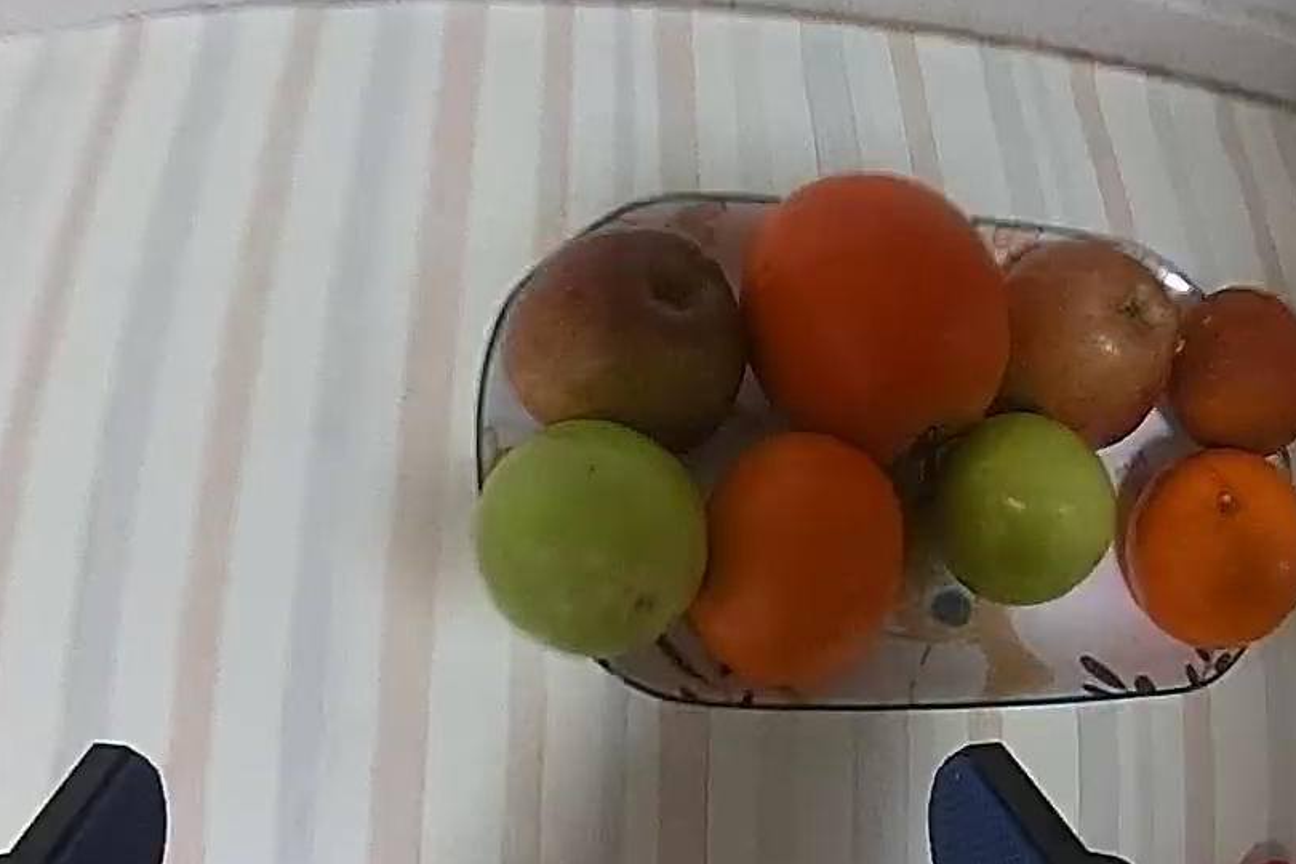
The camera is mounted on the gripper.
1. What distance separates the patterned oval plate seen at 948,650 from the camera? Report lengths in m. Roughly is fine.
It's about 0.27 m away.
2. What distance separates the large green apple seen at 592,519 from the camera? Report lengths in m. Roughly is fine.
It's about 0.21 m away.
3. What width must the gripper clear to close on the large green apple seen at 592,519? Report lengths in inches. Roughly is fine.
Close to 2 in.
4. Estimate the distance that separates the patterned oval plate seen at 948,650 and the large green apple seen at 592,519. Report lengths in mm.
~128 mm
